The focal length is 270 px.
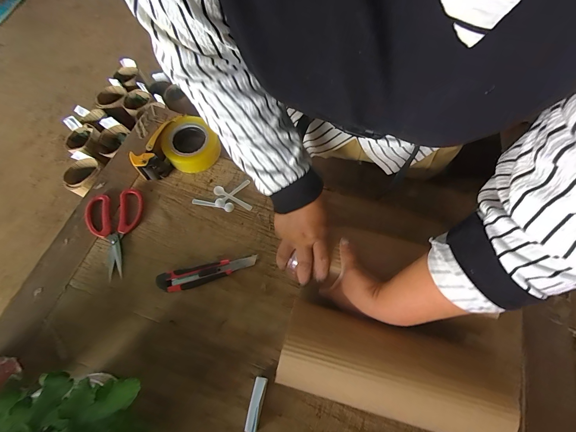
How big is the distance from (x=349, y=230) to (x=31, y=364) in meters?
0.570

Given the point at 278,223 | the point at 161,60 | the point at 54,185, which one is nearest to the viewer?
the point at 161,60

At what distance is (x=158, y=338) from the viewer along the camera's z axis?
0.489 metres

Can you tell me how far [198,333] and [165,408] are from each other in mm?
118

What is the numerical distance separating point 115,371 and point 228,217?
1.085ft

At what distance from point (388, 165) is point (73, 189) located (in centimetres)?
100.3

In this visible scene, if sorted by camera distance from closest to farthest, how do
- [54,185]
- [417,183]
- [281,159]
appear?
1. [281,159]
2. [417,183]
3. [54,185]

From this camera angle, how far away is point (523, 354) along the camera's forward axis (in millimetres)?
485

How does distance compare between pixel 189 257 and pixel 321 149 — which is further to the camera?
pixel 189 257

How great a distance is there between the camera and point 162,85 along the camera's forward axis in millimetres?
1246

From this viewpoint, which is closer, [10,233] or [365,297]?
[365,297]

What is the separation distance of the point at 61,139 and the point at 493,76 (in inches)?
79.14

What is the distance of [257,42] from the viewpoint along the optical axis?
203 millimetres

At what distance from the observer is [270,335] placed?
49.1cm

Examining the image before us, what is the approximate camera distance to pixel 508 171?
26.2 centimetres

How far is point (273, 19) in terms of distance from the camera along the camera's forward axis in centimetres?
18.3

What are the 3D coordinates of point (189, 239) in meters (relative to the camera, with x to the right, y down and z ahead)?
(-0.201, 0.049, 0.562)

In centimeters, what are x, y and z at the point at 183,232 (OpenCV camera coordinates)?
(-21.6, 3.4, 56.9)

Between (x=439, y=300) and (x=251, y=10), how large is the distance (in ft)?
1.079

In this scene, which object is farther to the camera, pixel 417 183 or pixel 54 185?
pixel 54 185

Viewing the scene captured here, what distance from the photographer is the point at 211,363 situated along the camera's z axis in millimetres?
472

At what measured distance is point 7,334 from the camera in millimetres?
472

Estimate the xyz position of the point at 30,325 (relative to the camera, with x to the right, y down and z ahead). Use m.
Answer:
(-0.451, 0.192, 0.482)
